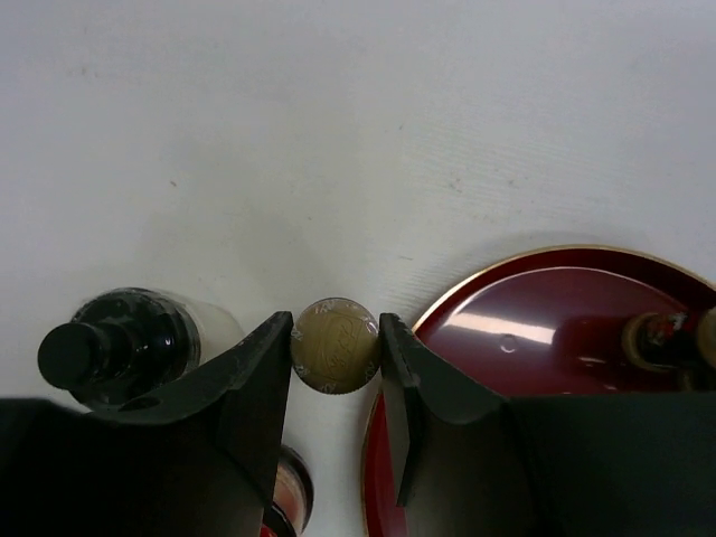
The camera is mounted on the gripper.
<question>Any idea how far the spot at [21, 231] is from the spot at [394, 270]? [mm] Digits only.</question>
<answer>271</answer>
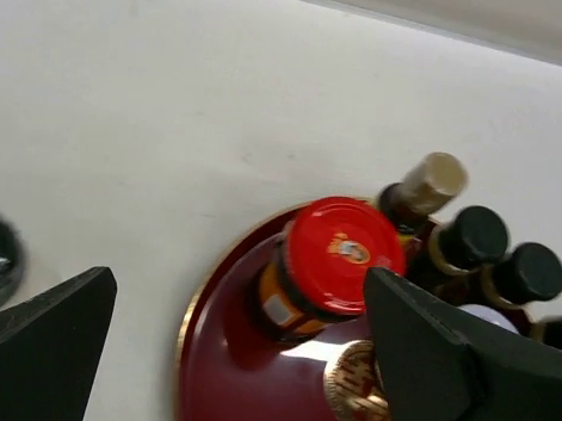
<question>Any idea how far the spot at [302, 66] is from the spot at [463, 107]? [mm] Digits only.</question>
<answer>180</answer>
